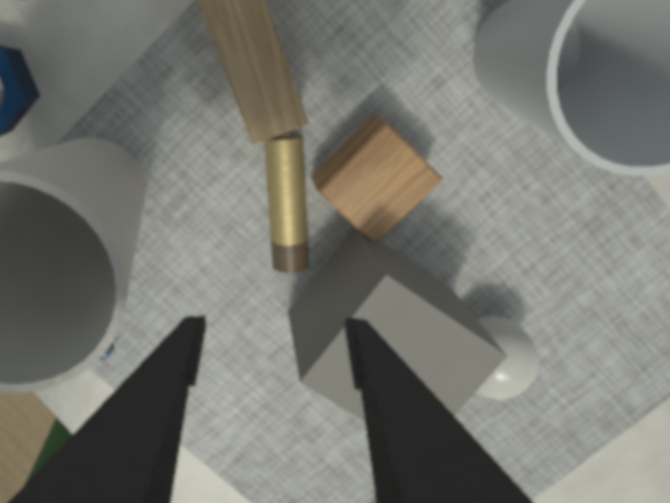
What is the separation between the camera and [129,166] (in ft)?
0.83

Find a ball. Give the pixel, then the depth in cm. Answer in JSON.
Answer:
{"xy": [517, 362], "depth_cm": 30.0}

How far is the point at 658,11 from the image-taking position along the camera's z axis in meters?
0.23

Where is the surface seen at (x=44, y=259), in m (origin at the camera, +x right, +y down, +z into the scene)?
(-0.126, 0.004, 0.247)

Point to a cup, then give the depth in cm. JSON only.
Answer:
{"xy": [18, 266], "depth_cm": 23.1}

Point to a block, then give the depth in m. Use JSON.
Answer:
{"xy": [376, 179], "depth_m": 0.267}

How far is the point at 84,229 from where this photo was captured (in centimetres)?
27.8

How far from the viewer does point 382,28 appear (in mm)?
271

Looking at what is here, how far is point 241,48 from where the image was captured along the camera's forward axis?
8.93 inches

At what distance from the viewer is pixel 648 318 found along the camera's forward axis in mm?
349

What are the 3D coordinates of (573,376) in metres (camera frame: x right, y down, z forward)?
(0.129, 0.067, 0.355)

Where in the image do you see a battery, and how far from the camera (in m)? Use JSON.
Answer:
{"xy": [287, 203], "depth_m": 0.275}

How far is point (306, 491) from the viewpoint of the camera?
1.173 feet

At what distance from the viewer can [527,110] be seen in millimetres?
229
